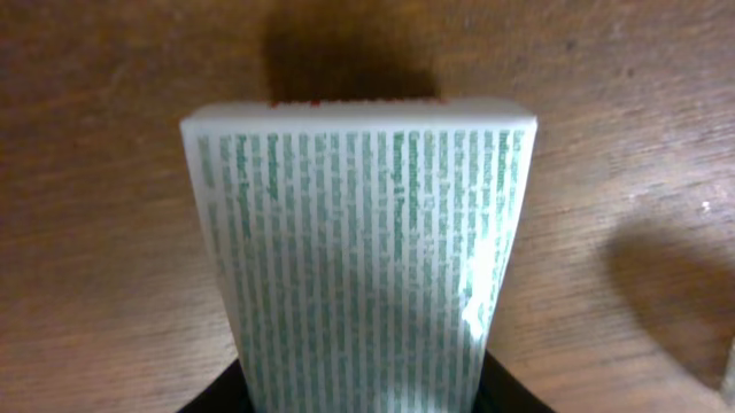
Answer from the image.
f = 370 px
**What distance separates the spot at pixel (x=702, y=319) from the spot at pixel (x=520, y=17)? I need it in centimeters.**
9.8 centimetres

**How far from the camera would you say the spot at pixel (x=389, y=30) is? I need it in centimeters.**
7.8 centimetres

**I'd like the distance from the camera to the spot at pixel (x=520, y=17). I need it in centimeters.**
7.8 centimetres

**camera to the spot at pixel (x=147, y=265) distance pls
I need it in centimeters.**
10.0 centimetres

**please estimate depth for the spot at pixel (x=71, y=213)
I need it in centimeters.**
9.4 centimetres

**camera to the spot at pixel (x=188, y=260) distance pls
I need it in centimeters.**
9.9 centimetres

**What's the depth of the spot at pixel (x=107, y=193) in this frame? I need it in centimeters.**
9.2 centimetres

